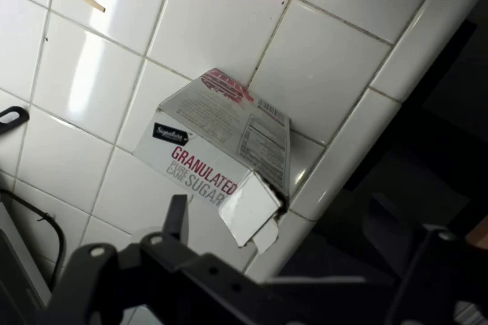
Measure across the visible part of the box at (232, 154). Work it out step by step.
Physical span ≈ 9.5 cm
Edge pixels: (167, 98), (287, 202)
Span in the image = √((287 − 167)² + (202 − 98)²) = 159 px
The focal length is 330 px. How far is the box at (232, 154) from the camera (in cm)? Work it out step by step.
Distance from the camera = focal length × physical span ÷ span in the image = 330 × 9.5 ÷ 159 = 19.7 cm
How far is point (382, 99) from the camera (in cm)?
32.1
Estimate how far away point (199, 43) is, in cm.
33.2
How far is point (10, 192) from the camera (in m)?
0.444
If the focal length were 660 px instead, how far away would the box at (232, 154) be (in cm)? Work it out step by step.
Distance from the camera = focal length × physical span ÷ span in the image = 660 × 9.5 ÷ 159 = 39.4 cm
